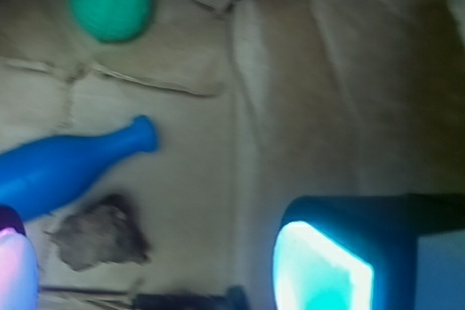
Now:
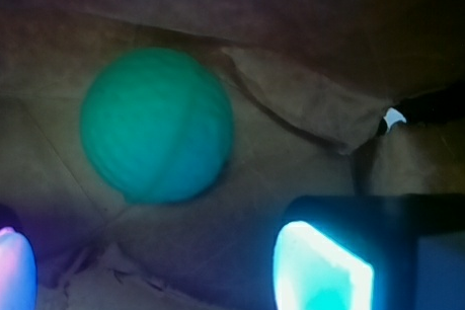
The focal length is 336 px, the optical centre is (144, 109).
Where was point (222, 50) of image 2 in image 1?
out of view
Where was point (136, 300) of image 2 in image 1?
[107, 89]
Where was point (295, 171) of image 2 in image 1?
[194, 26]
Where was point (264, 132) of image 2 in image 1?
[178, 4]
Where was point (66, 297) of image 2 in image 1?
[70, 89]
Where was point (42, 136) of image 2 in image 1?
[49, 7]
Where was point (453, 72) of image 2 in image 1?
out of view
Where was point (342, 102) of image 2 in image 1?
out of view
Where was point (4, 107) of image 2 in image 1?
out of view
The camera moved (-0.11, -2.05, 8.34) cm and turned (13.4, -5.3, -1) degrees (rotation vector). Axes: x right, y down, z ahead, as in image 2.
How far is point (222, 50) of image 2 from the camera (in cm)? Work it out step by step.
In image 1: out of view, so can't triangulate
Depth by eye ~ 9.5 cm
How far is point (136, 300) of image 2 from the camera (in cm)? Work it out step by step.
In image 1: (107, 89)
Lens distortion: small
With the camera's turn undone = (107, 89) rotated by (-13.4, 5.3, 1) degrees = (138, 168)
Parallax in y = 168 - 300 = -132 px
Pixels from centre = 168 - 109 = 59 px
Depth = (focal length * move down - pixels from centre * move ahead) / parallax = (336 * (-2.05) - 59 * 8.34) / (-132) = (-688.8 - 492.06) / (-132) = -1180.86 / (-132) = 8.9 cm
